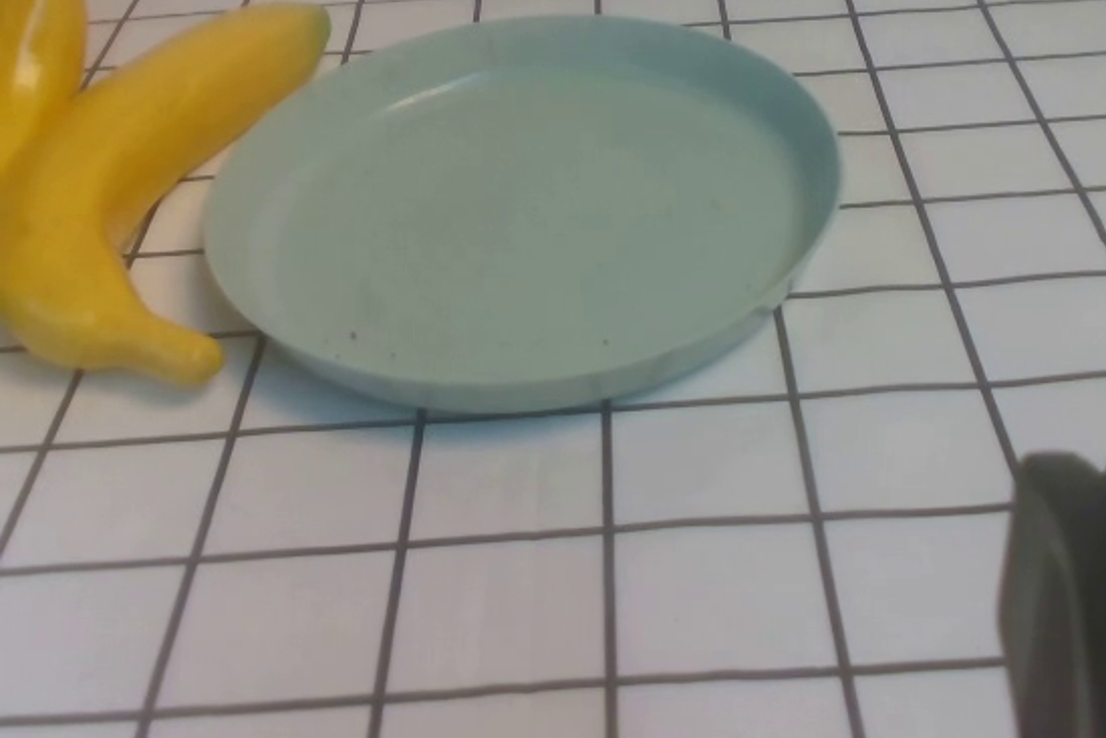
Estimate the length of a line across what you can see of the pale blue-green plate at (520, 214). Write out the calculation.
Real size: about 18.1 cm
Opposite edges: (205, 235), (836, 195)
Size in pixels = sqrt((836 - 205)^2 + (235 - 195)^2) = 632 px
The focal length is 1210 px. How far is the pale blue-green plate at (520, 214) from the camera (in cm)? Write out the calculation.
Distance = focal length * real size / size in pixels = 1210 * 18.1 / 632 = 34.7 cm
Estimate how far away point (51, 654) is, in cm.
26.0
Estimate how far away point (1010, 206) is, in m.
0.37
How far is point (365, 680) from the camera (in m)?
0.25
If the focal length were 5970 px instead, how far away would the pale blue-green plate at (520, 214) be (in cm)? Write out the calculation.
Distance = focal length * real size / size in pixels = 5970 * 18.1 / 632 = 171.0 cm
